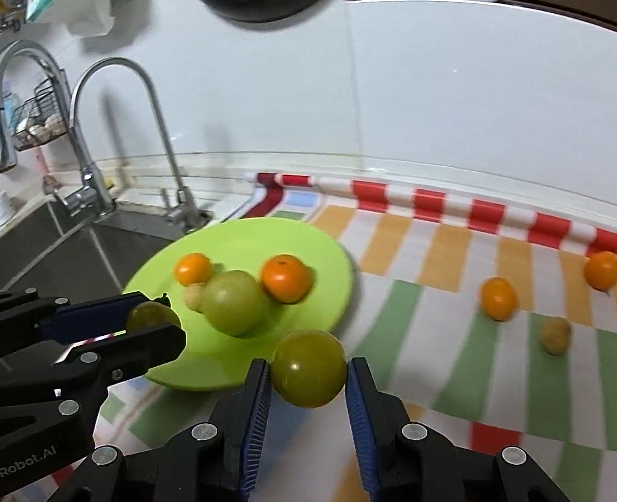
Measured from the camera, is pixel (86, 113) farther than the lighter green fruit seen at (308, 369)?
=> yes
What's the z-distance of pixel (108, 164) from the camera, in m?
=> 0.65 metres
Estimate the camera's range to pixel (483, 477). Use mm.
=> 58 millimetres
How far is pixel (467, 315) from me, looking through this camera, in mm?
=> 251 millimetres
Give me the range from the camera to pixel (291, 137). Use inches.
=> 17 inches
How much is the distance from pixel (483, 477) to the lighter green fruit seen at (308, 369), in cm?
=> 7 centimetres
